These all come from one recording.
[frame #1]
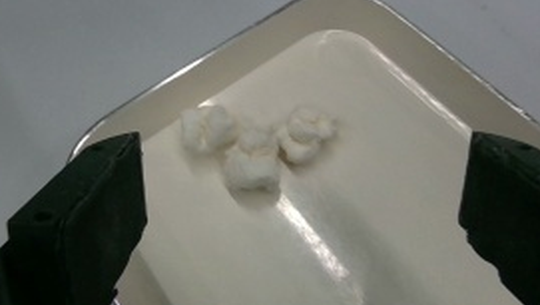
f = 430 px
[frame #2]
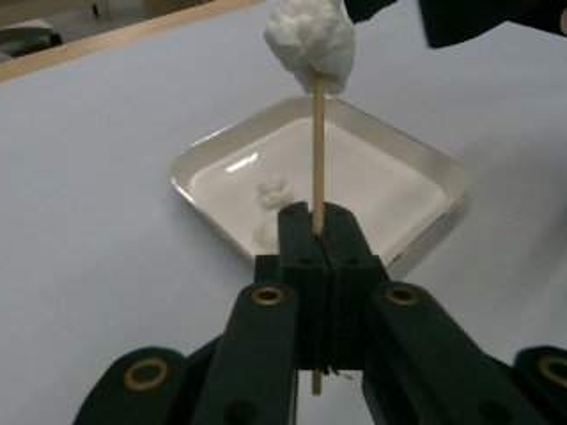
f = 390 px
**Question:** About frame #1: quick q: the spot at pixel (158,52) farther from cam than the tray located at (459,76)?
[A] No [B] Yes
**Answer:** [B] Yes

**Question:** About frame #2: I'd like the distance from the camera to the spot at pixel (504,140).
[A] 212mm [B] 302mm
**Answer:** [B] 302mm

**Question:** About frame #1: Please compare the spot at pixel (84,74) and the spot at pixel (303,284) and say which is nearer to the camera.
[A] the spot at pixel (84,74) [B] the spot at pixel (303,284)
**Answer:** [B] the spot at pixel (303,284)

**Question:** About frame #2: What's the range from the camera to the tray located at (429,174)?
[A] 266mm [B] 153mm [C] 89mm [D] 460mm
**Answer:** [A] 266mm

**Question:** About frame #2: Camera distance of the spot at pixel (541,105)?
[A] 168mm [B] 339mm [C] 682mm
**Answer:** [B] 339mm

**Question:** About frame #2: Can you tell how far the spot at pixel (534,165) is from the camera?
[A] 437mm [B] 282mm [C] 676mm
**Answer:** [B] 282mm

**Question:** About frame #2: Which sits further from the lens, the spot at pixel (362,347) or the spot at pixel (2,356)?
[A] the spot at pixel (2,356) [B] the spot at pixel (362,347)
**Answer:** [A] the spot at pixel (2,356)

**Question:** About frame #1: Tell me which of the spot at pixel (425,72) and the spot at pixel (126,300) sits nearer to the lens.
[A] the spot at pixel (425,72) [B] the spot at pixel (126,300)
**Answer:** [B] the spot at pixel (126,300)

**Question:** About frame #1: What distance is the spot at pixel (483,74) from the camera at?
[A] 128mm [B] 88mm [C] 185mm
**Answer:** [C] 185mm

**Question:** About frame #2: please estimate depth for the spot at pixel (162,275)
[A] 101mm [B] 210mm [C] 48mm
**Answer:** [B] 210mm

